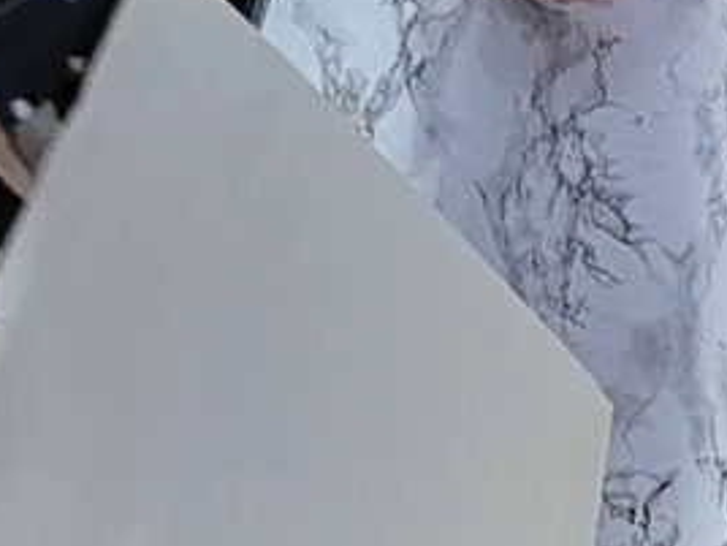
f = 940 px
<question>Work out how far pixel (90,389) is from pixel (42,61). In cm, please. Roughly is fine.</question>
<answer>Approximately 7 centimetres.</answer>
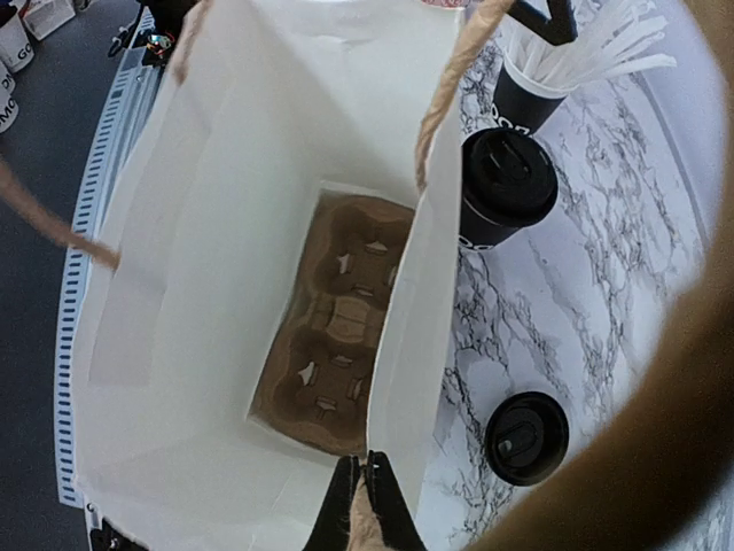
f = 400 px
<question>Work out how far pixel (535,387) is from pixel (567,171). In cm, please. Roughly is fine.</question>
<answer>Approximately 26 centimetres.</answer>
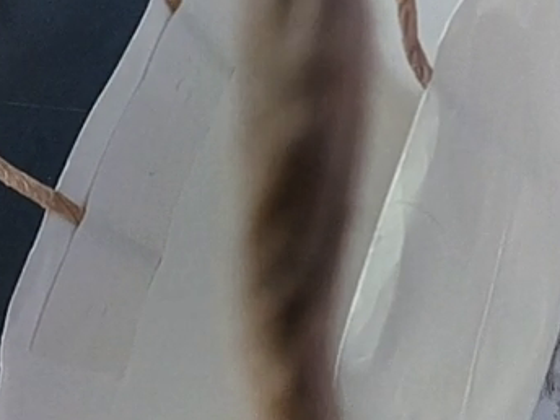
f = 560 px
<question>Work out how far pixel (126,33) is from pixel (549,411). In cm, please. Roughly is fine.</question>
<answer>Approximately 47 centimetres.</answer>
